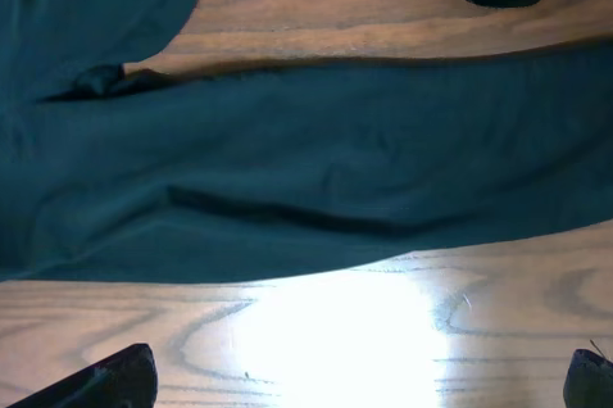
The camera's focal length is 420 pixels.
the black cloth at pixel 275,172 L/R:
left
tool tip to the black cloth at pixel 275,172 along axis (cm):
24
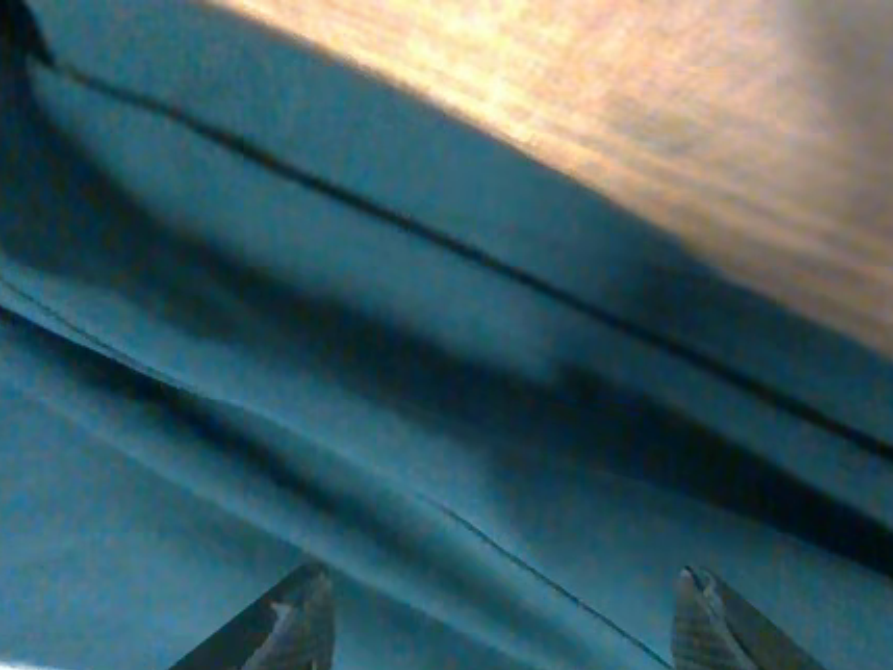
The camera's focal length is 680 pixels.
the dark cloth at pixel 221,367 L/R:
left
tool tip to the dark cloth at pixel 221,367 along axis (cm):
10
